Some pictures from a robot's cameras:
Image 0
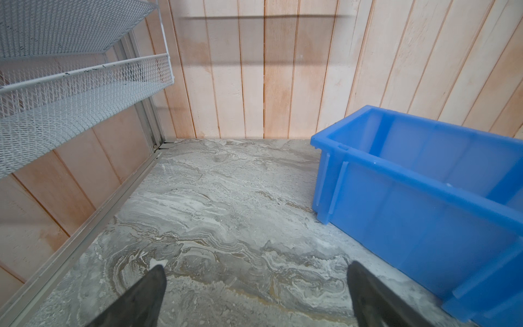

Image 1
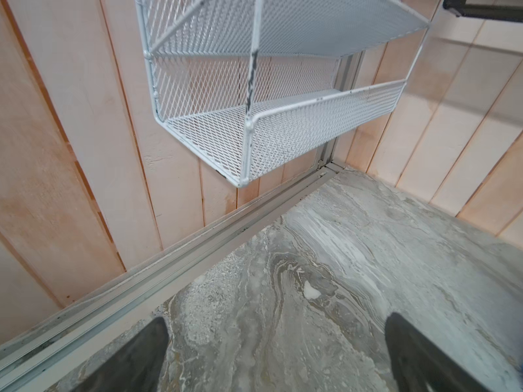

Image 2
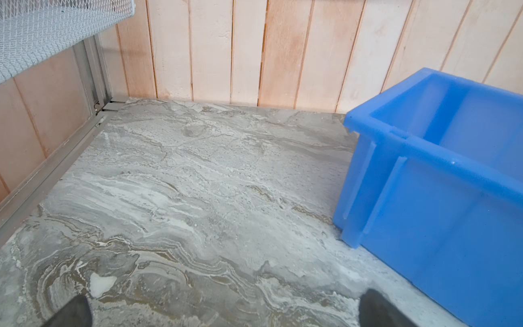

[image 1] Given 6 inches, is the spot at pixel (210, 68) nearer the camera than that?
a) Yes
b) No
b
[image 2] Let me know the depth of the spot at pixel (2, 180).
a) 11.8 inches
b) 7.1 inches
a
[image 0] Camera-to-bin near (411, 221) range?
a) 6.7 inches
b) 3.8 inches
a
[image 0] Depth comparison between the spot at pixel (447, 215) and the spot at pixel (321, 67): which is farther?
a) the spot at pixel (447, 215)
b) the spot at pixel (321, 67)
b
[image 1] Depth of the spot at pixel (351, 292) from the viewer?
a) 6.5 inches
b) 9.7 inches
b
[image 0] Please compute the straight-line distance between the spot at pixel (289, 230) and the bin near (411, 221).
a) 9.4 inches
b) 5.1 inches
b
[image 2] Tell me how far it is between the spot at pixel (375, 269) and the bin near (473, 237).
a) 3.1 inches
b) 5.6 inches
a
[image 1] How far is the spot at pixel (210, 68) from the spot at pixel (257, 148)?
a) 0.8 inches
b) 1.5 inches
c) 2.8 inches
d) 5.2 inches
d
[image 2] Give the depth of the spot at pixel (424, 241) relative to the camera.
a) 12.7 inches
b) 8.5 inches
b
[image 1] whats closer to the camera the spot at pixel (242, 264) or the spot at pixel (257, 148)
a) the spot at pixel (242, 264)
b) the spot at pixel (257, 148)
b
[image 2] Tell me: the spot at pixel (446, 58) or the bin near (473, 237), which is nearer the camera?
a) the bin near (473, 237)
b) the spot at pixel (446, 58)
a
